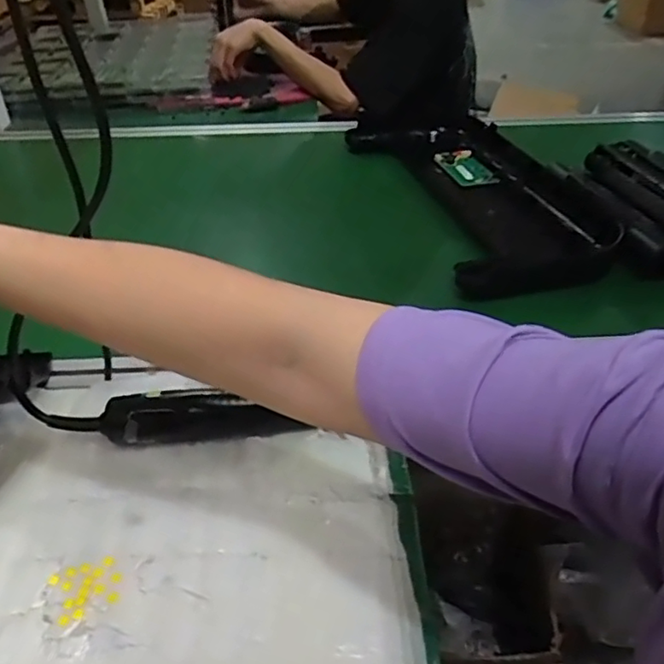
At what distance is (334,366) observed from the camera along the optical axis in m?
0.32

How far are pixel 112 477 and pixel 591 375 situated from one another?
0.36 metres

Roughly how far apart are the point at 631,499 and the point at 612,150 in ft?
2.25

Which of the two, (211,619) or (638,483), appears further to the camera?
(211,619)

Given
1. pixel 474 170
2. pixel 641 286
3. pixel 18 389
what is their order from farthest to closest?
pixel 474 170, pixel 641 286, pixel 18 389

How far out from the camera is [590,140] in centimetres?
104.6

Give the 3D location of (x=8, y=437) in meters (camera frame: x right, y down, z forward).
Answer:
(-0.259, 0.085, 0.494)

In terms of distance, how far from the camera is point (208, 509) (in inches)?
17.19

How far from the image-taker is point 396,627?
0.37 m

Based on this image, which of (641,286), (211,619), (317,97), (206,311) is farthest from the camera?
(317,97)

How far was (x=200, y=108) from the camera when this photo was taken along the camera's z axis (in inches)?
46.58

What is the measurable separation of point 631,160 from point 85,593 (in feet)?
2.50

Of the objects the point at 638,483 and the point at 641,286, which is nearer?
the point at 638,483

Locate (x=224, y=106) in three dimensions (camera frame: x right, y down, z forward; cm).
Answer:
(-20.5, -43.0, 117.1)

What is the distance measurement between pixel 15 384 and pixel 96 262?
18.9 cm

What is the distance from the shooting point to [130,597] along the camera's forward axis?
0.39m

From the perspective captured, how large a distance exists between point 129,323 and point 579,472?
0.24 meters

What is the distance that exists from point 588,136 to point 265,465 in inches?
34.06

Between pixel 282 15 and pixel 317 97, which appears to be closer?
pixel 317 97

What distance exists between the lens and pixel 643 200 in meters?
0.71

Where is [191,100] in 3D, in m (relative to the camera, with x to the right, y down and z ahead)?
(-0.267, -0.441, 1.172)

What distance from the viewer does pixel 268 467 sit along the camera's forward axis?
0.46 metres

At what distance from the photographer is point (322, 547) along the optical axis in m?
0.41
